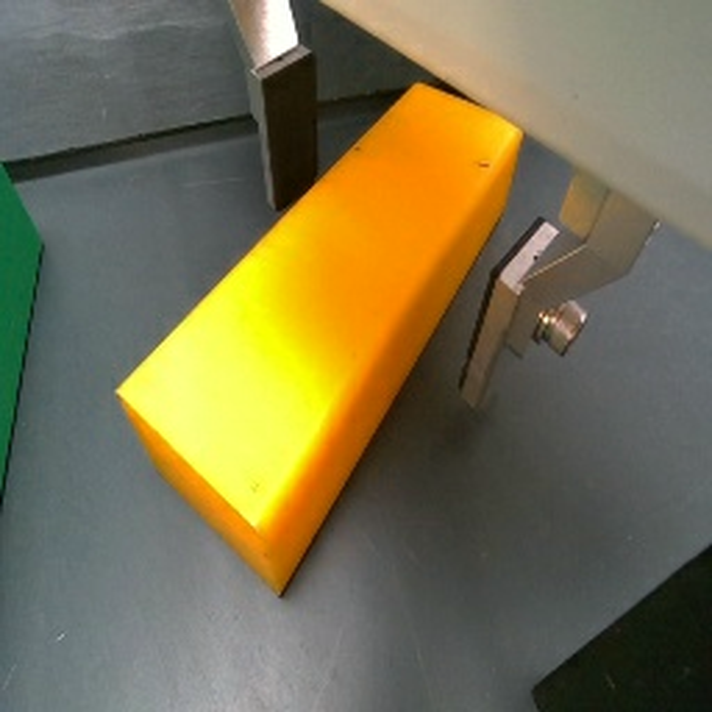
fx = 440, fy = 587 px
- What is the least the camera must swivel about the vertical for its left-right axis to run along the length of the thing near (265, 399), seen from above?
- 55°
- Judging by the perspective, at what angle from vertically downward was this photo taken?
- 40°
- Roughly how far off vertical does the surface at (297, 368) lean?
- 90°
